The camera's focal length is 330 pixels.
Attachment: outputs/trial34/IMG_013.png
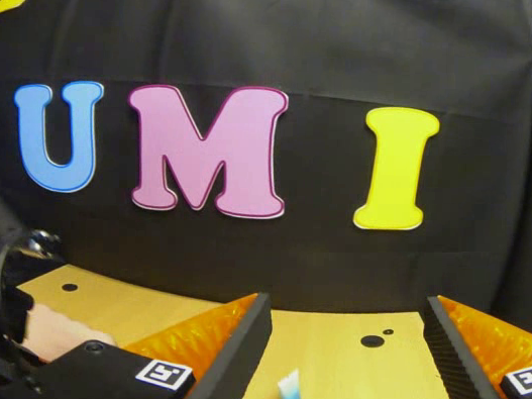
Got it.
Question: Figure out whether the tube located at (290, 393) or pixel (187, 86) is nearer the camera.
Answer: It looks like the tube located at (290, 393) is nearer.

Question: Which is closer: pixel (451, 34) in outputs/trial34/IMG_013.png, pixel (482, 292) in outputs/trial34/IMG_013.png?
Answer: Going with pixel (451, 34) in outputs/trial34/IMG_013.png.

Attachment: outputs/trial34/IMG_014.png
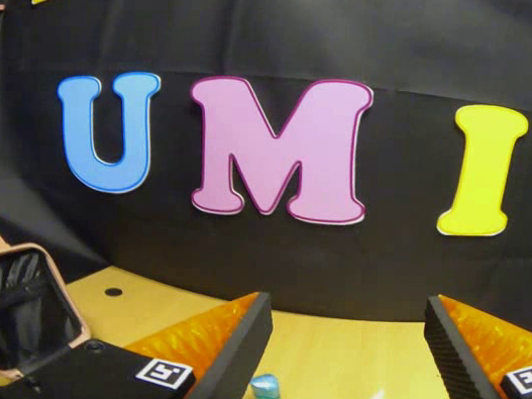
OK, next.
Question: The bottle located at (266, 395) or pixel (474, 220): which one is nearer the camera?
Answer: The closer one is the bottle located at (266, 395).

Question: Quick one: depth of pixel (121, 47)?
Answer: Approximately 63.1 centimeters.

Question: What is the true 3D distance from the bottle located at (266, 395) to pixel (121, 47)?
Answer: Somewhere around 80.8 centimeters.

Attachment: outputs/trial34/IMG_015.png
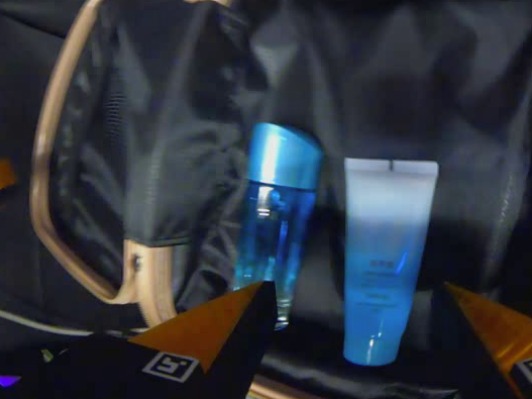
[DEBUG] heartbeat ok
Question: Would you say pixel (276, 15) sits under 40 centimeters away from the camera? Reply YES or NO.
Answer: YES

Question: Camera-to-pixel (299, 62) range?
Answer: Roughly 23.0 centimeters from the viewpoint.

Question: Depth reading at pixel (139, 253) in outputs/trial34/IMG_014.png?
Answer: Pixel (139, 253) in outputs/trial34/IMG_014.png sits about 84.0 centimeters away.

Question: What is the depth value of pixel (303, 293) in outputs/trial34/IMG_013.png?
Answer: That's 79.2 centimeters.

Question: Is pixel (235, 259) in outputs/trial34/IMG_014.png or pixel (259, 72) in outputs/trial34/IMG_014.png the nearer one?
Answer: Closer: pixel (259, 72) in outputs/trial34/IMG_014.png

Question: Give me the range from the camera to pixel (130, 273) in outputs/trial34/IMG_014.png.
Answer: The camera is 93.6 centimeters from pixel (130, 273) in outputs/trial34/IMG_014.png.

